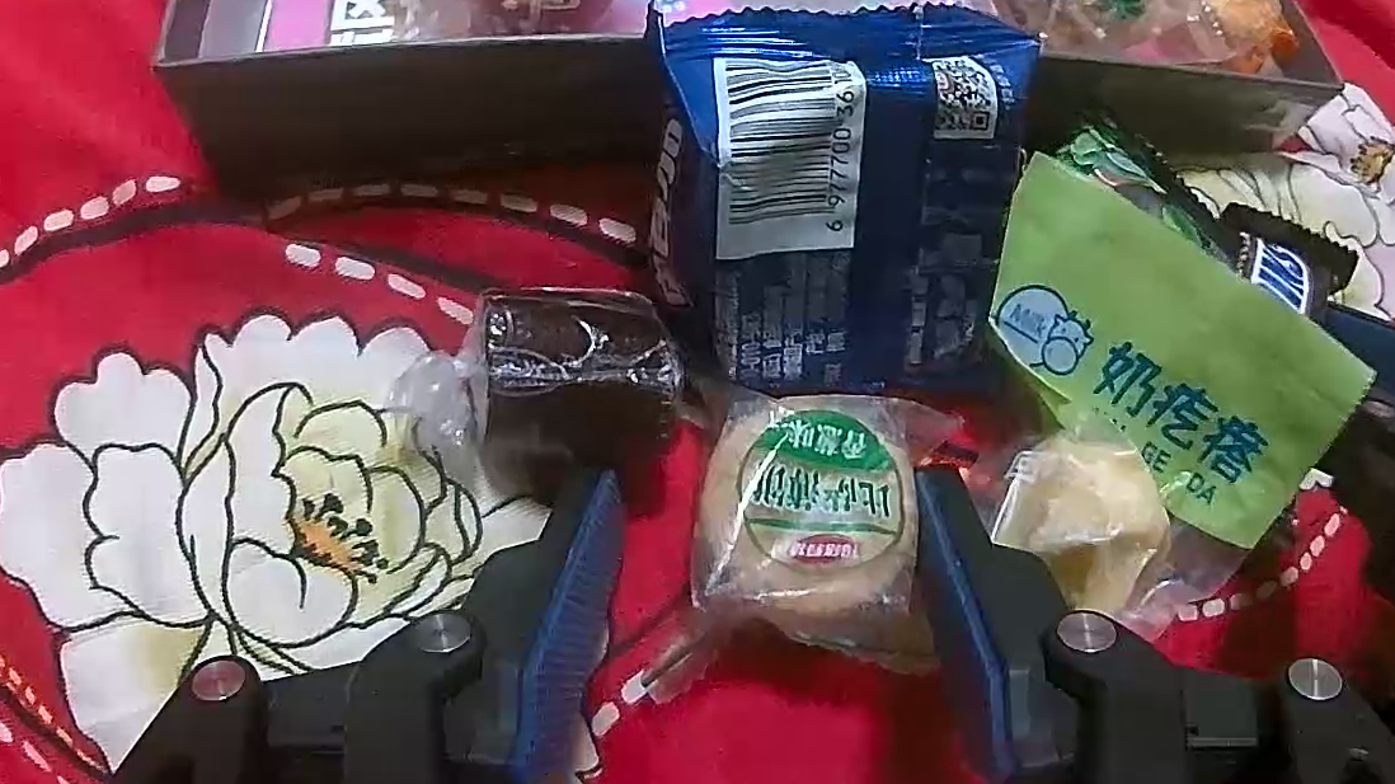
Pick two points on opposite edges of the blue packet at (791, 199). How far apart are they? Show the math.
Actual span ≈ 5.9 cm
Edge pixels: (654, 200), (1010, 198)
Span in the image = √((1010 - 654)² + (200 - 198)²) = 356 px
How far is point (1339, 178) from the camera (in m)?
0.21
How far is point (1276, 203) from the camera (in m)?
0.20
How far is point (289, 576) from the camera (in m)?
0.09
